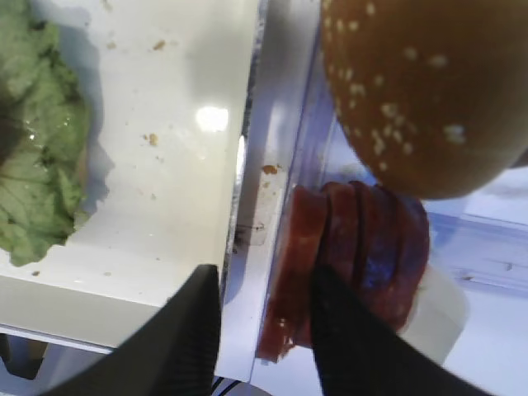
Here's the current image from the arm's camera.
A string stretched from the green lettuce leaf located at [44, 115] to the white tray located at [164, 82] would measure 4.7 cm.
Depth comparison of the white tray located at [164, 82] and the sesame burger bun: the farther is the white tray.
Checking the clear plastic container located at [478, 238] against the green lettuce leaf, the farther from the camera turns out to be the clear plastic container.
